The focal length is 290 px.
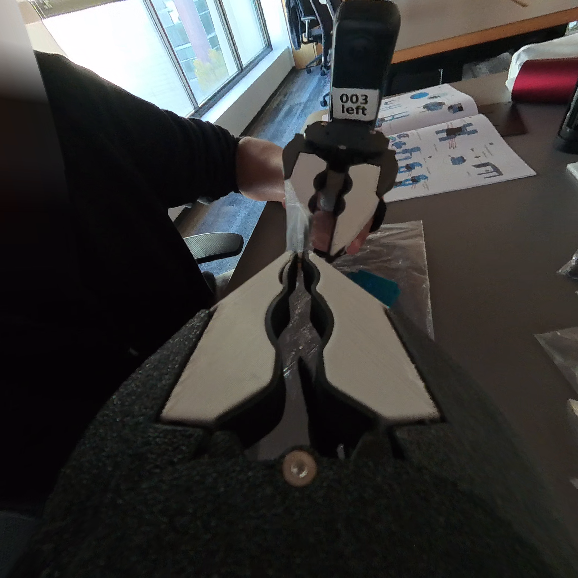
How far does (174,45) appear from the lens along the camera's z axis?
8.089 feet

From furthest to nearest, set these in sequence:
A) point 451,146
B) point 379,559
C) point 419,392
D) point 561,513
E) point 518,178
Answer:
point 451,146 → point 518,178 → point 561,513 → point 419,392 → point 379,559

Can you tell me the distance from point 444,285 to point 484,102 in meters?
0.463

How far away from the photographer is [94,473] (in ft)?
0.188

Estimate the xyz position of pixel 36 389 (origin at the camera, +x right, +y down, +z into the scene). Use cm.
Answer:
(-23.0, 9.1, 28.0)

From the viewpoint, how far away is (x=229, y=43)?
3.211 m

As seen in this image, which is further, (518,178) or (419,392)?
(518,178)

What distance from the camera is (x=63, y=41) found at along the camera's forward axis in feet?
5.384

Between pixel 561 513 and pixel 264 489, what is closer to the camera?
pixel 264 489

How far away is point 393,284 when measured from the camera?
0.282 meters

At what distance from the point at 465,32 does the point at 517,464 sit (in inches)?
48.14

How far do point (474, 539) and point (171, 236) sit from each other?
43.1 centimetres

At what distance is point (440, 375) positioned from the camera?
2.81 inches

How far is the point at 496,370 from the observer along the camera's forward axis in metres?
0.227

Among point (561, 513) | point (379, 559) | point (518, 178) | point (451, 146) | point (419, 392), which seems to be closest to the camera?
point (379, 559)

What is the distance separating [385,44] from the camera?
7.70 inches

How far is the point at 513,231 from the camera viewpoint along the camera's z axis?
310 millimetres

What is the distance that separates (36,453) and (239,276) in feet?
0.866

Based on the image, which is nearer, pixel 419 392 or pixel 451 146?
pixel 419 392

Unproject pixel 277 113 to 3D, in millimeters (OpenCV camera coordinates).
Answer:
(-120, -1972, 3205)

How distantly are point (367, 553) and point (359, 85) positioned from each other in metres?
0.277

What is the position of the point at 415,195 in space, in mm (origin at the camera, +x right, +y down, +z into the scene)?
(180, -135, 401)

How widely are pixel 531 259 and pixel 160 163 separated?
1.506 ft
